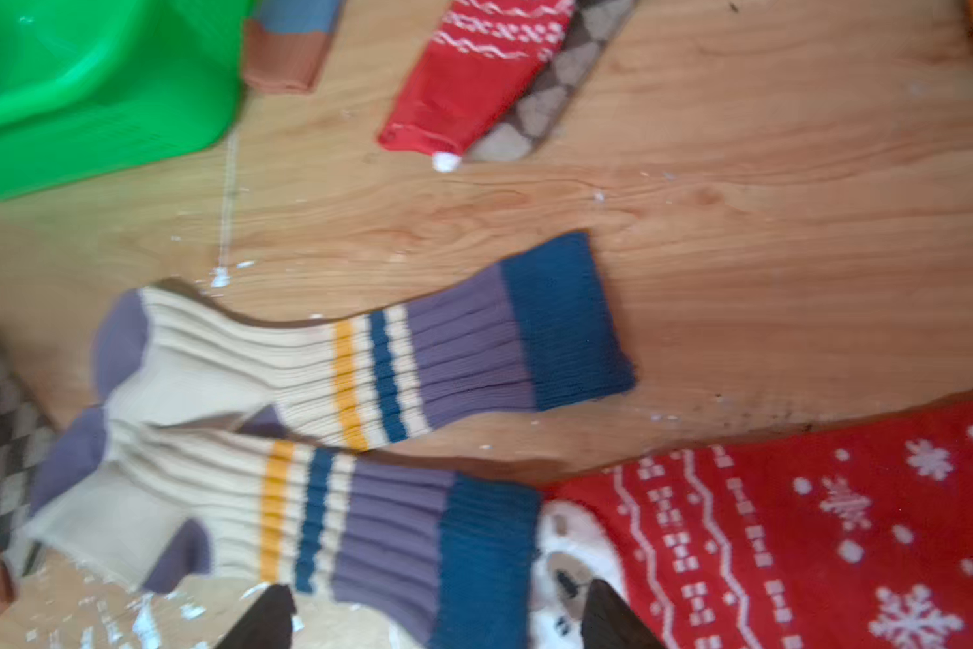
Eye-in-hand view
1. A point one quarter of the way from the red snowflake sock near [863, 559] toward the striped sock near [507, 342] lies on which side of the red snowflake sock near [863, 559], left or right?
Left
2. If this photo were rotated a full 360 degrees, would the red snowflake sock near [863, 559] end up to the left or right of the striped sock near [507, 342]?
Right
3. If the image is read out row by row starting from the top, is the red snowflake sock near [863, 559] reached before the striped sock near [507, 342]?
No
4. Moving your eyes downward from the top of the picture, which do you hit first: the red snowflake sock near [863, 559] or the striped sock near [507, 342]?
The striped sock
